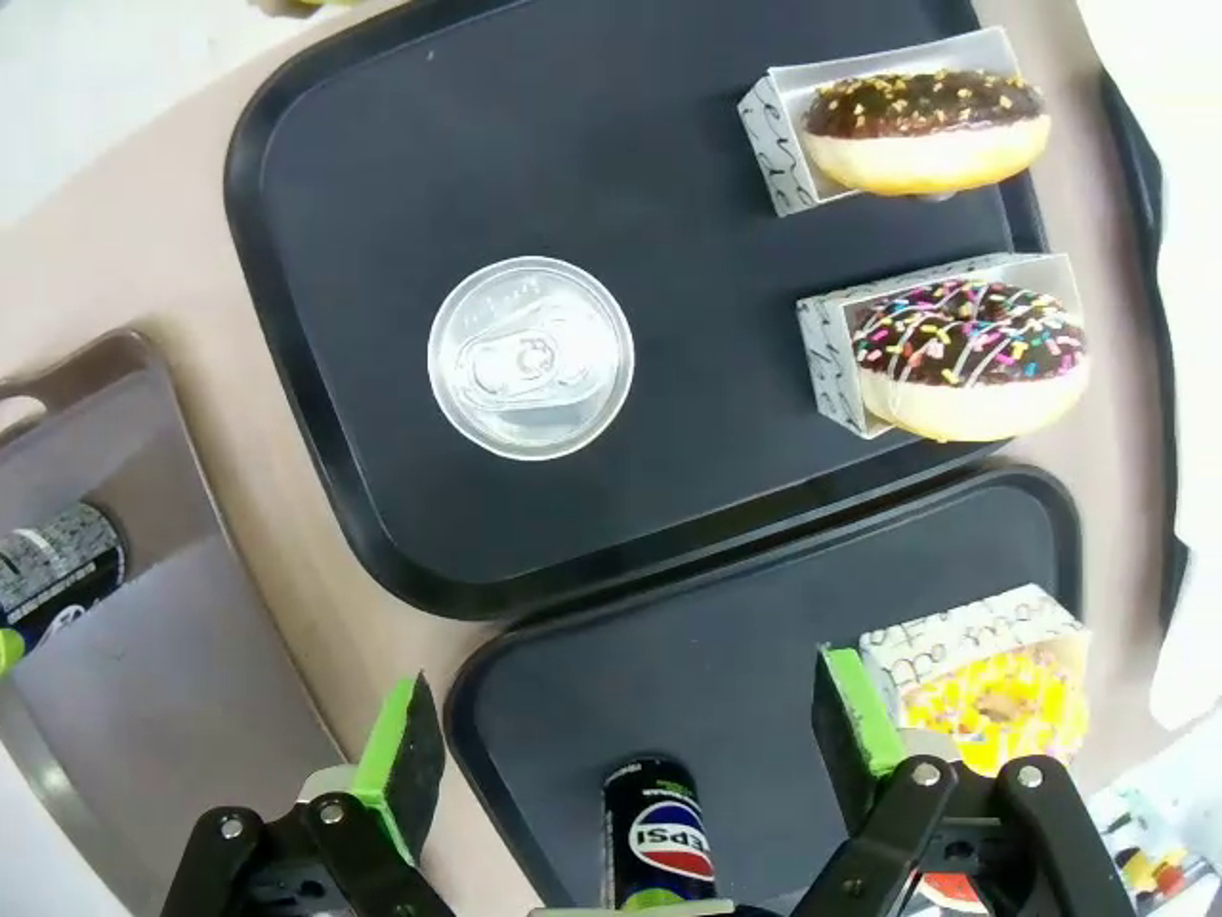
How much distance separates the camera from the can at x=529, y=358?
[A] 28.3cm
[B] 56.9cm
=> A
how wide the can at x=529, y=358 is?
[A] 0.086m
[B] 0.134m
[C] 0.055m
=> A
